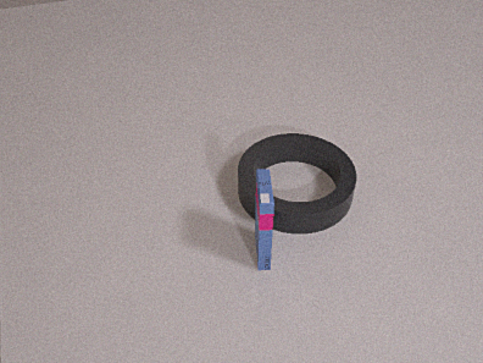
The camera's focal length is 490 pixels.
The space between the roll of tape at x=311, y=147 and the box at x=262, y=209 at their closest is 8 millimeters.
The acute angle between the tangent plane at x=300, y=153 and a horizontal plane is 90°.
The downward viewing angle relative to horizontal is 44°.
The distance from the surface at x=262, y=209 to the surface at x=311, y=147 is 140 millimeters.
